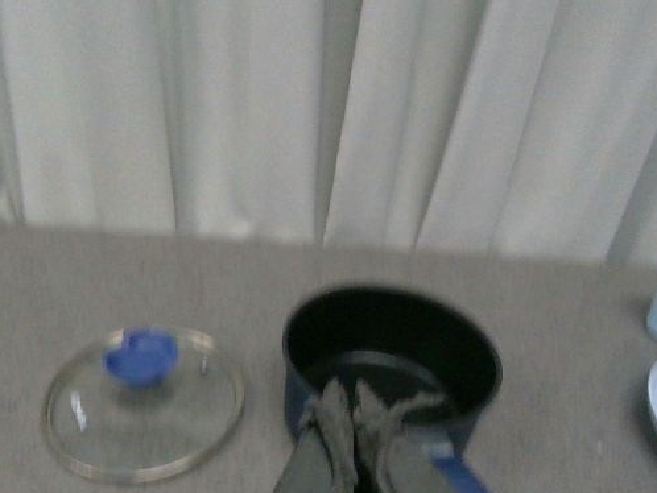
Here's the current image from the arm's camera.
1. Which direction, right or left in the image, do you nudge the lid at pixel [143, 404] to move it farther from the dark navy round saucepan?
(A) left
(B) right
A
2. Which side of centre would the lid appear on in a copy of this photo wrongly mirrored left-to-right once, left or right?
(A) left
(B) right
B
